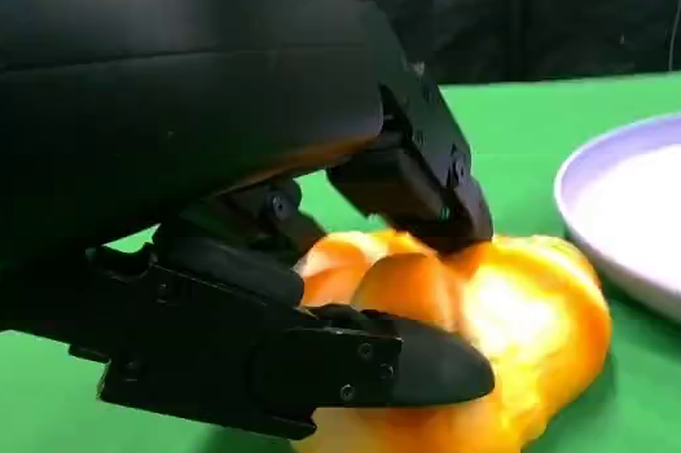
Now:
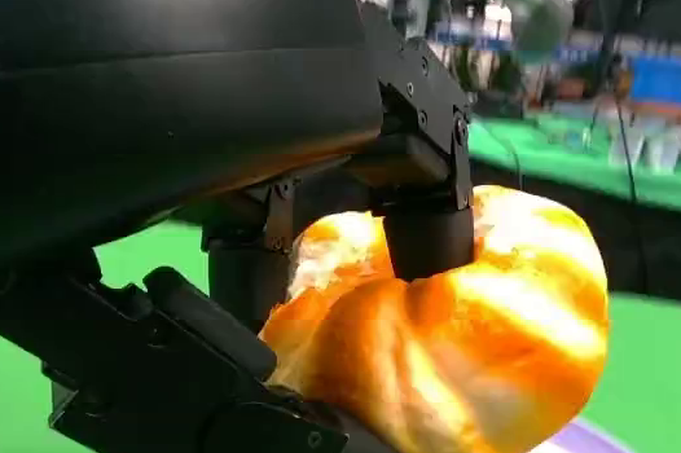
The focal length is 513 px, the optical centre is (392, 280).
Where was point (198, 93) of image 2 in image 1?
on the gripper
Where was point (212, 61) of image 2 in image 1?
on the gripper
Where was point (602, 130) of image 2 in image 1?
out of view
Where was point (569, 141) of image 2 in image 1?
out of view
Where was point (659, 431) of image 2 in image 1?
out of view
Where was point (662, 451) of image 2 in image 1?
out of view
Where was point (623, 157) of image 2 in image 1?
out of view
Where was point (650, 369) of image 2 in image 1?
out of view
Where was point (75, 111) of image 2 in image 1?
on the gripper
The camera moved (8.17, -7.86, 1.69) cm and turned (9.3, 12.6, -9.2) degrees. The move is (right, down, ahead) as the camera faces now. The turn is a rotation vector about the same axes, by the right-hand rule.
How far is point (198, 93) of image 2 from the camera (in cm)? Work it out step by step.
Same point in image 1: it moves with the camera, so can't triangulate
Depth ≈ 6.0 cm
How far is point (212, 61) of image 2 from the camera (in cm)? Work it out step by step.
Same point in image 1: it moves with the camera, so can't triangulate
Depth ≈ 6.2 cm
